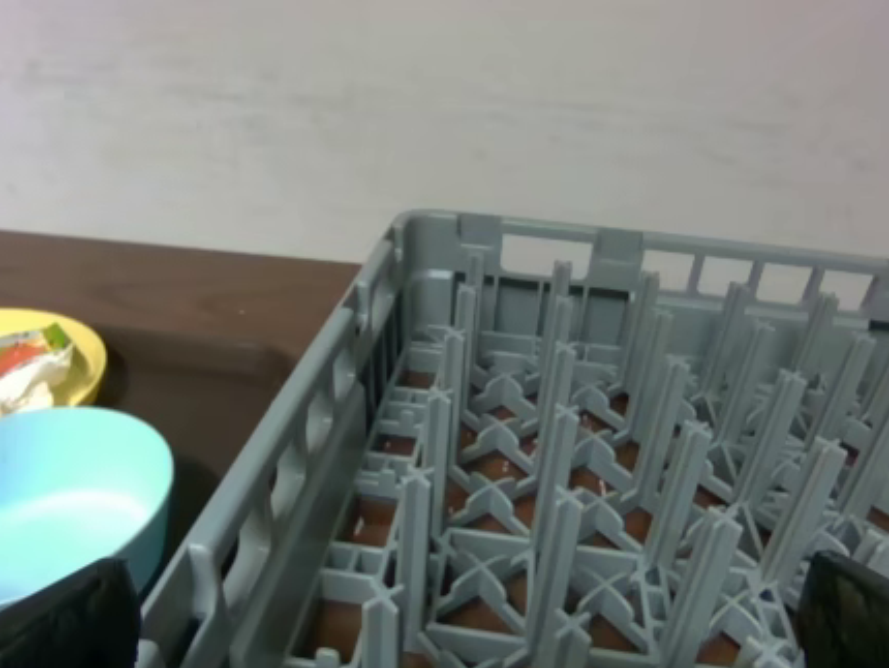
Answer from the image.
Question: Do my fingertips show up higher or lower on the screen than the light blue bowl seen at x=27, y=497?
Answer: lower

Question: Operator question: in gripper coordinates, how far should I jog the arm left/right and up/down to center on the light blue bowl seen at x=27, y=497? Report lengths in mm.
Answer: left by 201 millimeters / down by 112 millimeters

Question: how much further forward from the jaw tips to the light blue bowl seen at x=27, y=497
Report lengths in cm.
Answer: 18.5 centimeters

